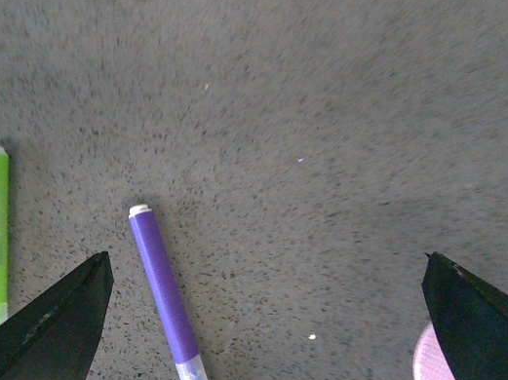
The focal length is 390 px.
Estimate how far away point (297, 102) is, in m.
0.275
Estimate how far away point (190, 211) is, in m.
0.257
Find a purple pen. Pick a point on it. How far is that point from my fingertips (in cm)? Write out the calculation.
Where the fingertips would meet: pixel (263, 268), depth ≈ 10.2 cm
Purple pen: pixel (183, 346), depth ≈ 23.0 cm
Ahead = object depth - fingertip depth = 23.0 - 10.2 = 12.8 cm
Right of the fingertips ≈ -3.6 cm
Down from the fingertips ≈ 7.3 cm
Straight-line distance = √(ahead² + right² + down²) = √(12.8² + (-3.6)² + 7.3²) = 15.2 cm
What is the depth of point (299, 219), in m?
0.260
